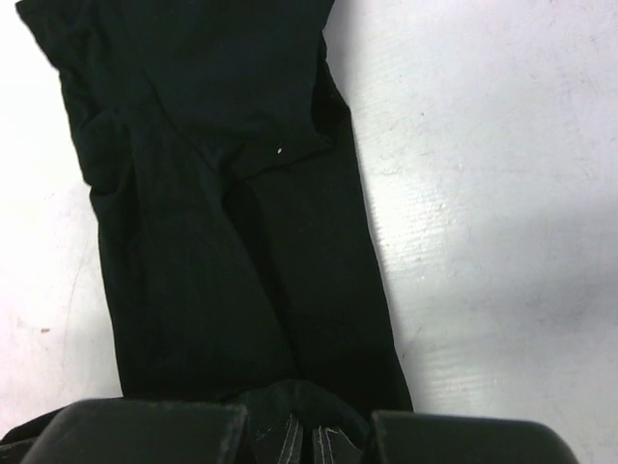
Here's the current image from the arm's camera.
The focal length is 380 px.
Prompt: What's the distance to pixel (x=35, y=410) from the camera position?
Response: Somewhere near 36.8cm.

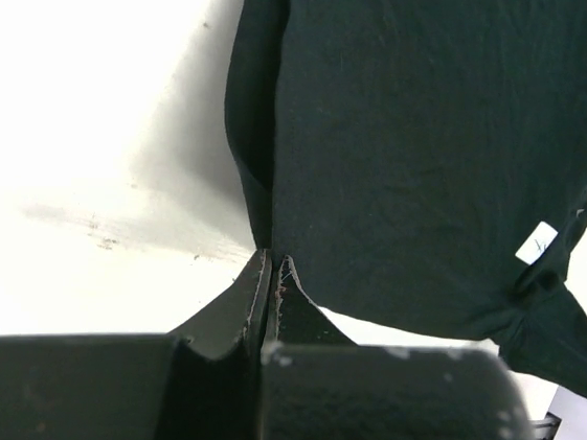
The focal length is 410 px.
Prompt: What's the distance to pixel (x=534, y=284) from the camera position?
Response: Somewhere near 50.4cm.

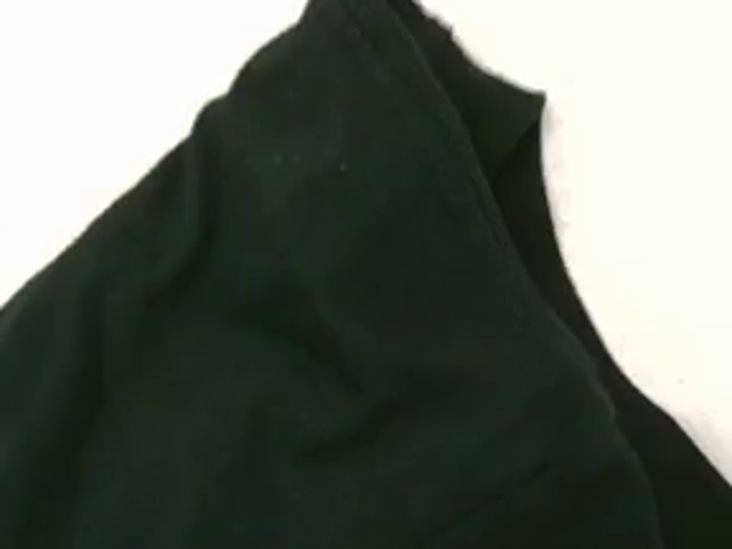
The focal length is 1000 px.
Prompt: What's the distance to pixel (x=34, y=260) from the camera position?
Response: Somewhere near 20.2cm.

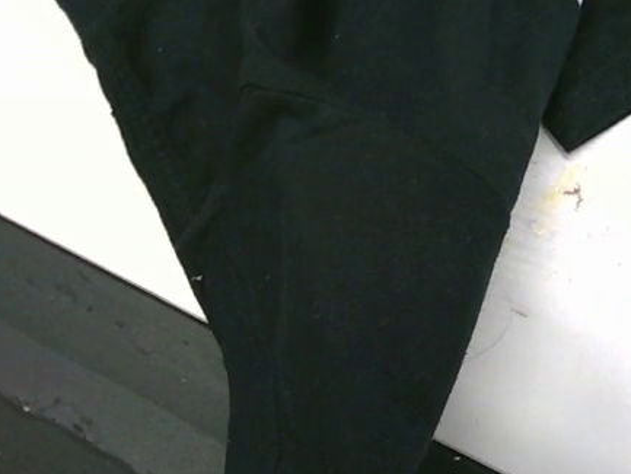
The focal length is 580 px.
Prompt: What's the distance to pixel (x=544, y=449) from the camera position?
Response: Somewhere near 19.1cm.

